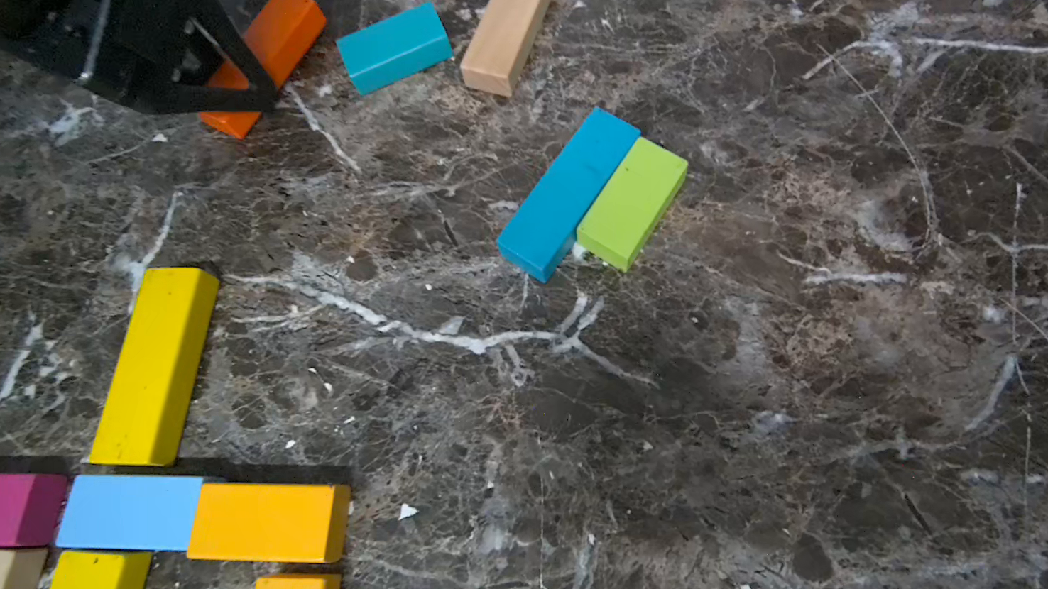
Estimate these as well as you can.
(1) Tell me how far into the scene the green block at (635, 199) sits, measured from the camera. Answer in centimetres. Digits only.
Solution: 24.0
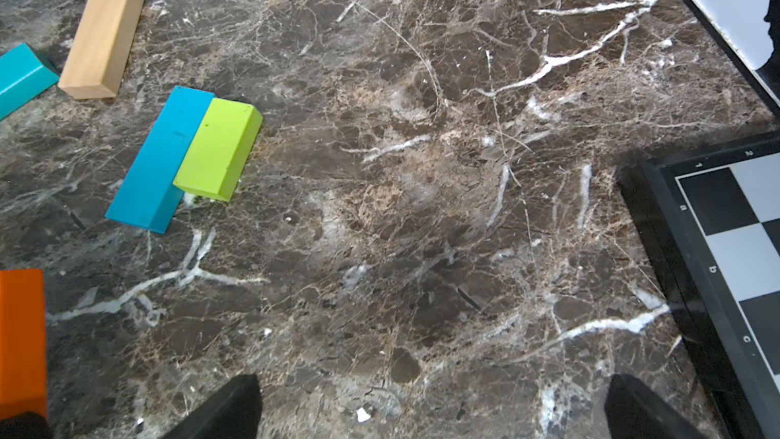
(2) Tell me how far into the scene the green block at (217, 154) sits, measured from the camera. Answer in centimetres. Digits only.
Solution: 22.0
